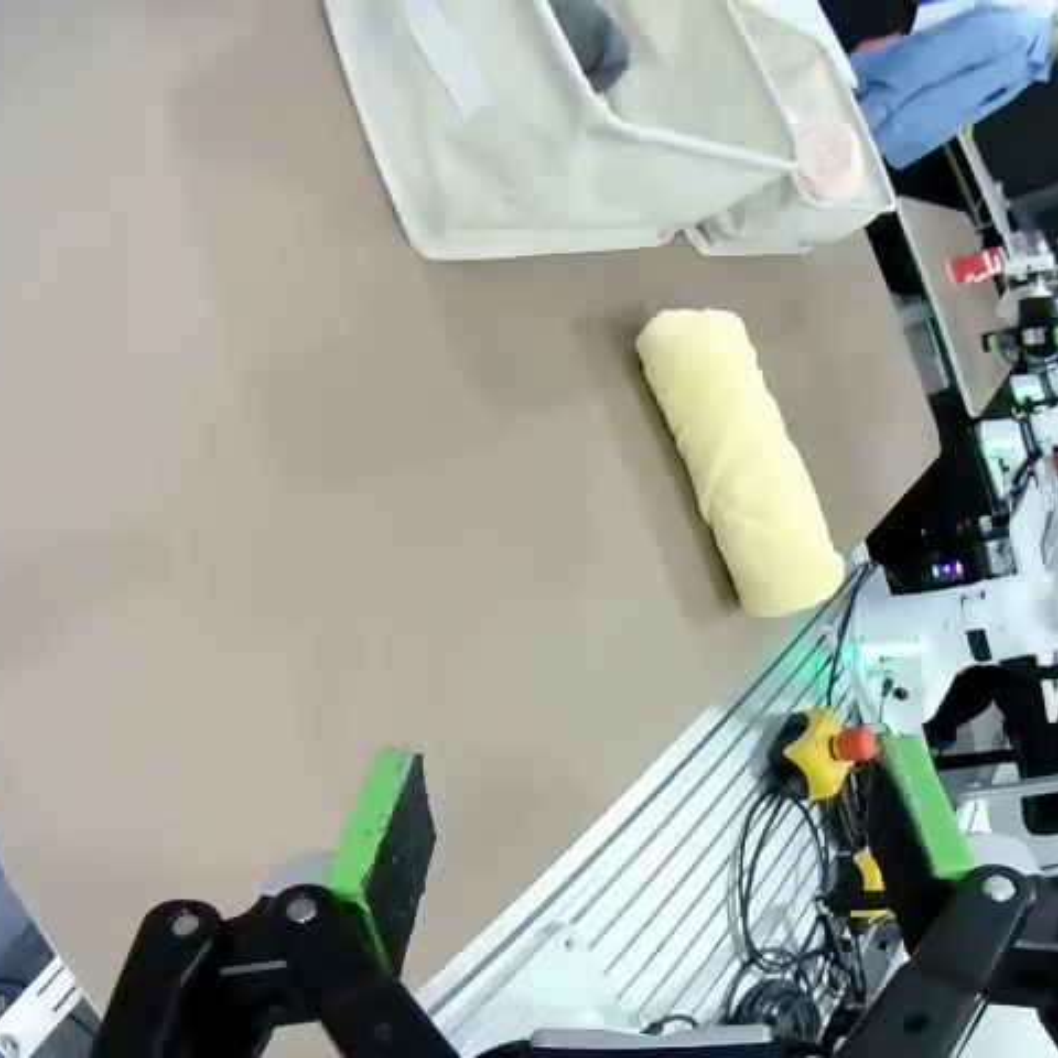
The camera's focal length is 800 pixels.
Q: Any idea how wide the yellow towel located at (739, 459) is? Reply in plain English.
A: The estimated width of the yellow towel located at (739, 459) is 7.4 centimeters.
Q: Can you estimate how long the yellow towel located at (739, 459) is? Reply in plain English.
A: Physically, the yellow towel located at (739, 459) is about 21.8 centimeters in length.
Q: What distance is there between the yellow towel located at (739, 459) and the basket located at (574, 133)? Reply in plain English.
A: Between the yellow towel located at (739, 459) and the basket located at (574, 133), the distance is 24.7 centimeters.
